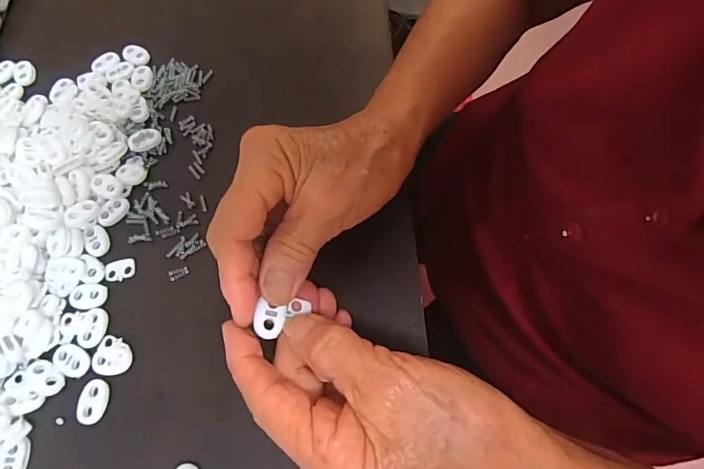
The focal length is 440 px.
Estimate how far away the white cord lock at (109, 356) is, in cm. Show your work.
Opposite edges: (91, 357), (132, 357)
Physical size ≈ 2.4 cm
Size in pixels = 132 - 91 = 41 px
Depth = focal length * physical size / size in pixels = 440 * 2.4 / 41 = 25.8 cm
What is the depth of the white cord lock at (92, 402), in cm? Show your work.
Opposite edges: (101, 379), (85, 426)
Physical size ≈ 2.8 cm
Size in pixels = sqrt((101 - 85)^2 + (426 - 379)^2) = 50 px
Depth = focal length * physical size / size in pixels = 440 * 2.8 / 50 = 24.6 cm
